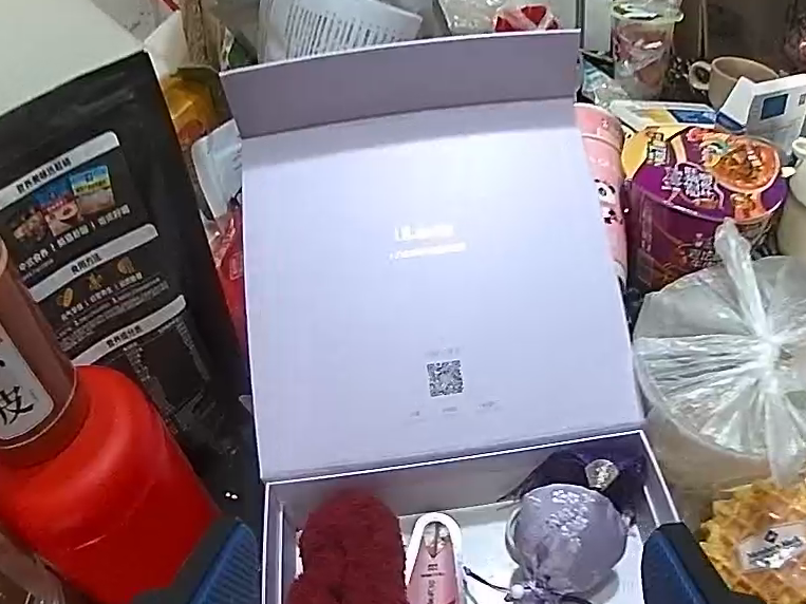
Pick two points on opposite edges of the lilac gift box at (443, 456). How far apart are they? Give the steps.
Real size ≈ 21.6 cm
Edges: (265, 483), (640, 427)
Size in the image = √((640 - 265)² + (483 - 427)²) = 379 px
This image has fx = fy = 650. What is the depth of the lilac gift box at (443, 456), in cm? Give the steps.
Distance = focal length · real size / size in the image = 650 · 21.6 / 379 = 37.0 cm
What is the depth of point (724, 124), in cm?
58.8
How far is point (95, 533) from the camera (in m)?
0.257
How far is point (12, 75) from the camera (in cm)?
36.9
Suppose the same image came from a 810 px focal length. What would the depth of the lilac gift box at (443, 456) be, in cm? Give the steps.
Distance = focal length · real size / size in the image = 810 · 21.6 / 379 = 46.2 cm
